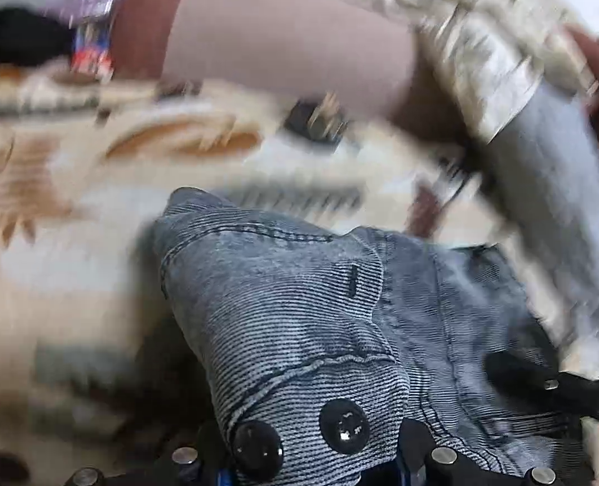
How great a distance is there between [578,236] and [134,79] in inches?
25.38

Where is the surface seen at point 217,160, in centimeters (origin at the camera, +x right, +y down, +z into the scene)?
(-7.7, -8.0, 30.9)

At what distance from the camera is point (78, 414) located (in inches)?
4.82

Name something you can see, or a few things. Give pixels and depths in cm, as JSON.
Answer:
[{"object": "pink-brown bolster", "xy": [282, 37], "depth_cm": 43.5}, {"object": "beige cloth", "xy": [488, 65], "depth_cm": 42.7}]

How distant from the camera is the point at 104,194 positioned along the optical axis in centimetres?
23.3

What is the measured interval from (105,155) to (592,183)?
2.360 ft

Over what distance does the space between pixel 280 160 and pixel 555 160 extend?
0.411m

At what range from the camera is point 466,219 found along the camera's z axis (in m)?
0.424

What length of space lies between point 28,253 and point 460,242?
42.2cm

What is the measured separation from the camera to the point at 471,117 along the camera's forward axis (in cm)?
43.2

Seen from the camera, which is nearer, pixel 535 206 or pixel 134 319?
pixel 134 319

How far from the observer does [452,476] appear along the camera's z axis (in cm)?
5.7

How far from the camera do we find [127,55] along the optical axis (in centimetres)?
39.8

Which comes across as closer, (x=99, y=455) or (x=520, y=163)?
(x=99, y=455)

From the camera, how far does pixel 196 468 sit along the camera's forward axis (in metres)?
0.068

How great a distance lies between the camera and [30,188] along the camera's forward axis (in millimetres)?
209

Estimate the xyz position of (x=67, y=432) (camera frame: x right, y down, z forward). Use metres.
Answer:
(-0.110, 0.082, 0.112)
